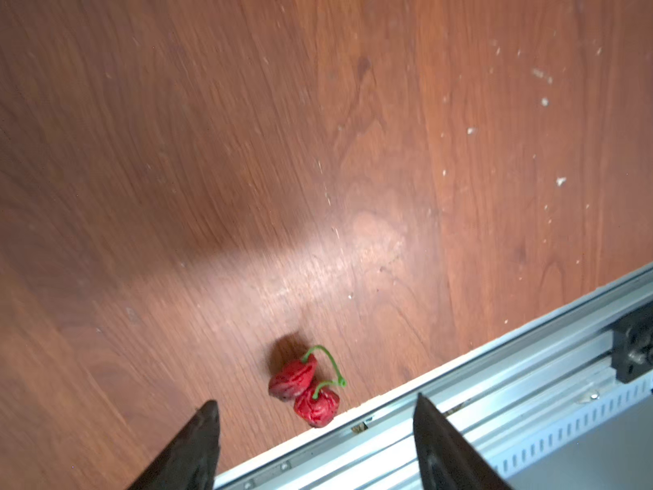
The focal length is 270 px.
If I'm looking through this camera, how far away is point (637, 268)? (in millimetres) Number only.

261

which is deeper point (376, 348) or the aluminium rail at (484, 403)

aluminium rail at (484, 403)

nearer the camera? point (628, 259) or point (275, 418)

point (275, 418)

Tell me which of point (644, 136) and point (427, 172) is more distant from the lens.

point (644, 136)

Point (149, 386) — depth? (in millimetres) Number only.

159

Distance between point (644, 136) and the aluminium rail at (484, 403) please
(in millimetres) Number only.

238

need distance point (427, 172) to point (275, 418)
(in millimetres) Number only.

186

For the log: distance between point (376, 348) and point (637, 268)? (in millimetres) Number only.

263

